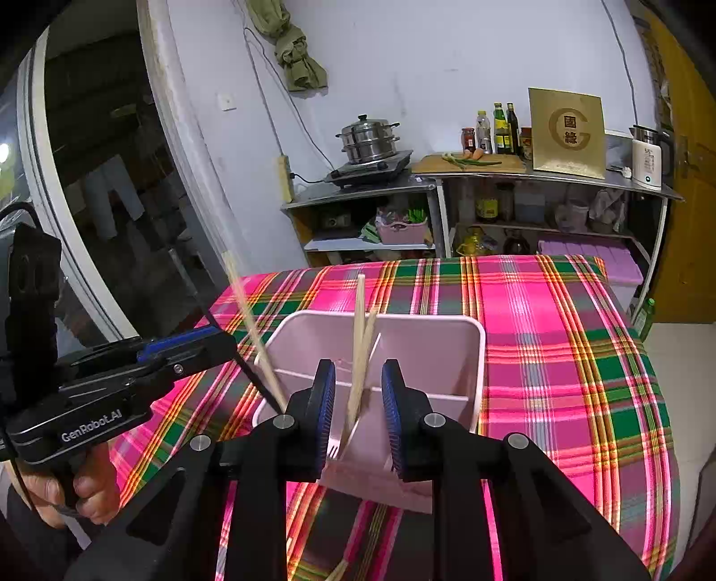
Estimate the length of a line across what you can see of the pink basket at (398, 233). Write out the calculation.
True size ≈ 21.4 cm
Edges: (379, 235), (428, 230)
Apparent size = sqrt((428 - 379)^2 + (235 - 230)^2) = 49 px
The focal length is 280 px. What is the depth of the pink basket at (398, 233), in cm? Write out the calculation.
Distance = focal length * true size / apparent size = 280 * 21.4 / 49 = 122.3 cm
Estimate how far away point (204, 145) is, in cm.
85.9
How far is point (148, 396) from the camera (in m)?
0.087
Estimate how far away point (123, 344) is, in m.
0.133
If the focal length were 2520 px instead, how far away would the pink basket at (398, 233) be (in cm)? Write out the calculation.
Distance = focal length * true size / apparent size = 2520 * 21.4 / 49 = 1100.6 cm
